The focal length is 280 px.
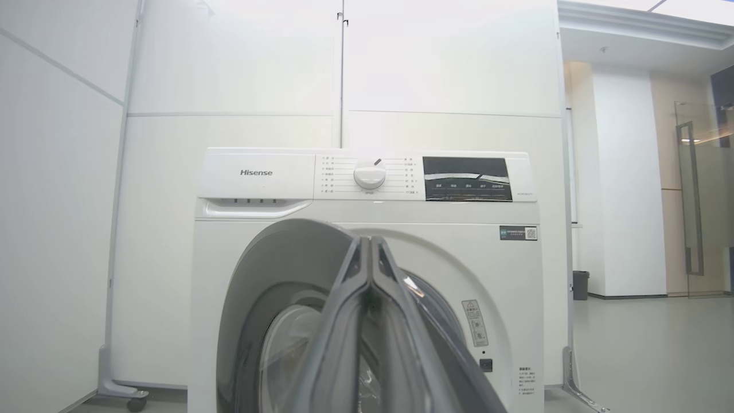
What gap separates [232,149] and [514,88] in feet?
3.52

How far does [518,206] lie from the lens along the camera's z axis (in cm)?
46.4

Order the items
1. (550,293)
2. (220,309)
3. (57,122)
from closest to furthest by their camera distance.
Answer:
(220,309) → (57,122) → (550,293)

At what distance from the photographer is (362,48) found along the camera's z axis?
3.404ft

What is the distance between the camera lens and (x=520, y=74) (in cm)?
109.5

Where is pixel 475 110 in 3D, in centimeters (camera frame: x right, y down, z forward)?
(41.3, -34.1, 107.2)

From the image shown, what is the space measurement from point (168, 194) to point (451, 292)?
3.255 feet

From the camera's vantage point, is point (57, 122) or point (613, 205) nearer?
point (57, 122)

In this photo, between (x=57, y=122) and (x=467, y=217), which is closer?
(x=467, y=217)

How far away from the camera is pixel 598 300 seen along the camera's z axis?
276.8cm

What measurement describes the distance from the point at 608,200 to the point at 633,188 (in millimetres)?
297

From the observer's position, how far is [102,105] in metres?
0.90

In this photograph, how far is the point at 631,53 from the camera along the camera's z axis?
8.738 ft

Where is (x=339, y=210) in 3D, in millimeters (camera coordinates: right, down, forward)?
(-43, 16, 448)

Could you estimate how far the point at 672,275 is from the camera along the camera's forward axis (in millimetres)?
2721

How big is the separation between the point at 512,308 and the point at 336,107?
2.735 ft

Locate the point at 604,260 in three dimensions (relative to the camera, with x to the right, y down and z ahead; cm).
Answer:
(241.8, 60.3, 280.9)

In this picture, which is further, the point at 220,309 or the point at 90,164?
the point at 90,164

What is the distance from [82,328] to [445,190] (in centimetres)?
121.9

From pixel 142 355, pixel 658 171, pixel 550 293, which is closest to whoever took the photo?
pixel 142 355

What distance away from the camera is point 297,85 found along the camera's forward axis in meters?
1.01

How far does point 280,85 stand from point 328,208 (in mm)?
744

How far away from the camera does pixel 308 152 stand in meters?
0.47
